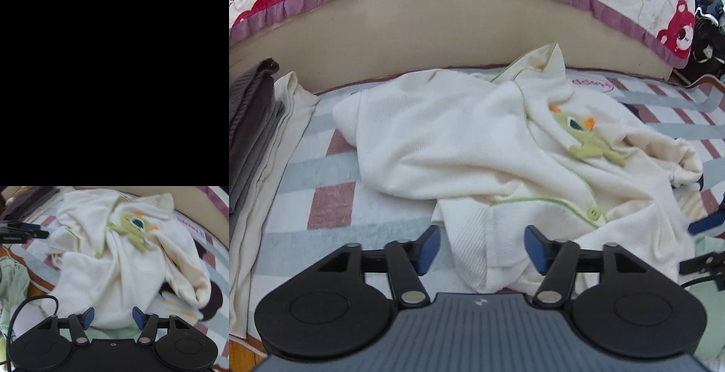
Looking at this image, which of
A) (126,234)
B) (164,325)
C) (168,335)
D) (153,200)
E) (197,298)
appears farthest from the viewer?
(153,200)

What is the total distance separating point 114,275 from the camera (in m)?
0.18

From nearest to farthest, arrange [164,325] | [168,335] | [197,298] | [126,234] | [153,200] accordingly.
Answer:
1. [168,335]
2. [164,325]
3. [197,298]
4. [126,234]
5. [153,200]

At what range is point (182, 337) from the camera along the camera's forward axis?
0.168 ft

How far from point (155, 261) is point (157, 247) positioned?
0.119 ft

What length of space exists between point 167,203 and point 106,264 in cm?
35.5

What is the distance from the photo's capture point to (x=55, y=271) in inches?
9.33

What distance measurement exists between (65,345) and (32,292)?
0.25 meters

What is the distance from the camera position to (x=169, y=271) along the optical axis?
205mm

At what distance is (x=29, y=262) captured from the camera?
253 mm

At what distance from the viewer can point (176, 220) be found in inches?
11.45

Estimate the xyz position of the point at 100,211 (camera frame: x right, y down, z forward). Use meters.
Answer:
(-0.034, -0.206, 0.253)

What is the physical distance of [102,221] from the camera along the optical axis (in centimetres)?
24.3

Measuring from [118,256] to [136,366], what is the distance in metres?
0.18

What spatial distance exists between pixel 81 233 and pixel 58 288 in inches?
5.88

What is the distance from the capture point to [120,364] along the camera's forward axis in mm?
39

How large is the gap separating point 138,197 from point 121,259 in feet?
1.35

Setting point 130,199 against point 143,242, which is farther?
point 130,199

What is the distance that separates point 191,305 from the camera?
0.577ft

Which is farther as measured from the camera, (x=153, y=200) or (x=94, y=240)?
(x=153, y=200)

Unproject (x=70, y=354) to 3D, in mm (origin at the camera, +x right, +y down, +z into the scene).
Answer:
(-21, 37, 43)

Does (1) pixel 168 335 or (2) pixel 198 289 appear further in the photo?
(2) pixel 198 289

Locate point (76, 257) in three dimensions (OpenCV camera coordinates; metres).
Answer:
(-0.068, -0.050, 0.190)
